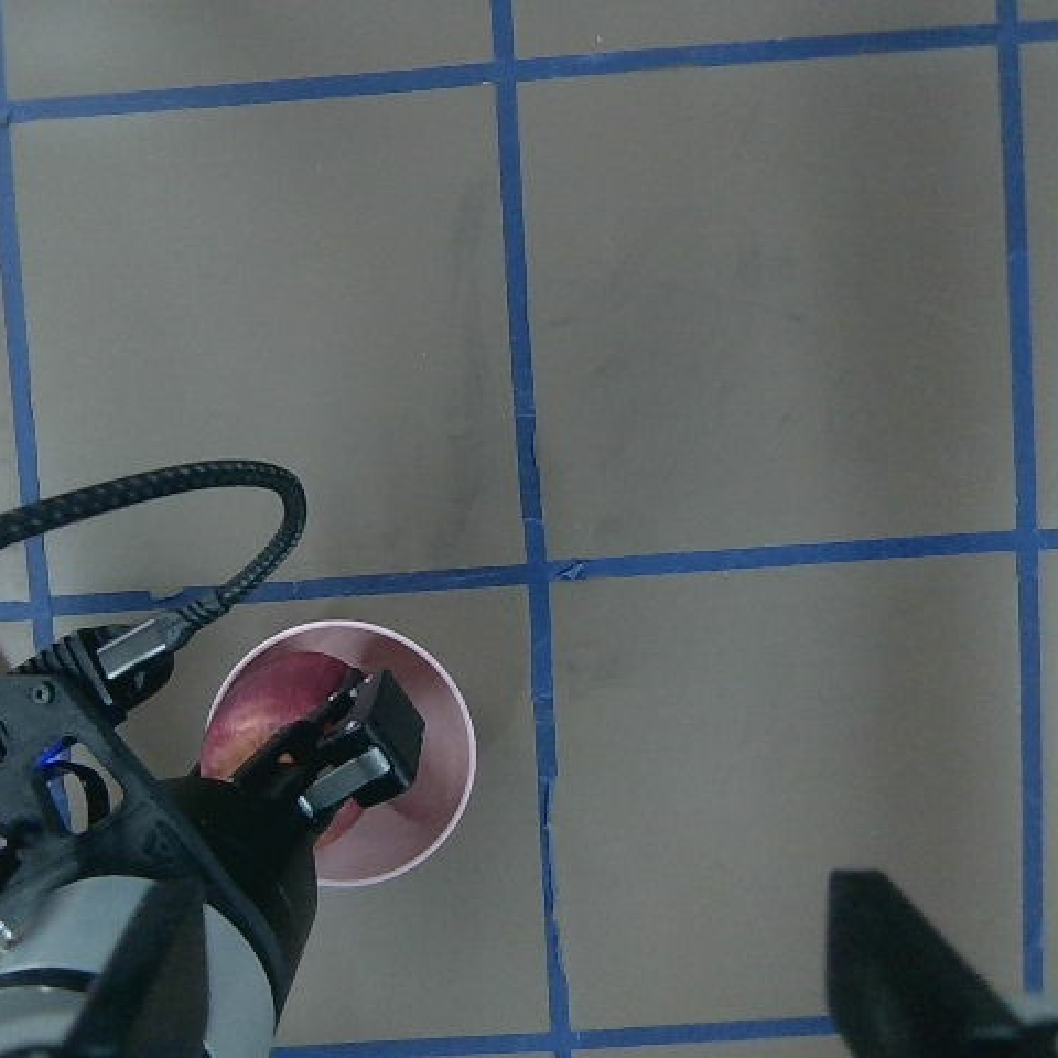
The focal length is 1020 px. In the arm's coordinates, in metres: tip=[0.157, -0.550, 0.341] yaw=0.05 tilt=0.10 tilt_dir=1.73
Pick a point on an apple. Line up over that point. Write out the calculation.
Apple: pixel (285, 688)
Spot straight below the gripper: (474, 644)
Error right in the picture ~ -0.084 m
Error up in the picture ~ -0.012 m
Picture right, in the arm's axes = (cos(yaw), sin(yaw)) = (cos(0.05), sin(0.05)) = (0.999, 0.050)
Picture up, in the arm's axes = (-sin(yaw), cos(yaw)) = (-0.050, 0.999)
Move = error right * picture right + error up * picture up = -0.084 * (0.999, 0.050) + (-0.012) * (-0.050, 0.999) = (-0.083, -0.016) m
Target = tip + move = (0.157, -0.550) + (-0.083, -0.016) = (0.074, -0.566) m
Length of the move = sqrt((-0.083)**2 + (-0.016)**2) = 0.085 m
Lined up to begin with (within 0.02 m)? 0.085 >= 0.02, so no
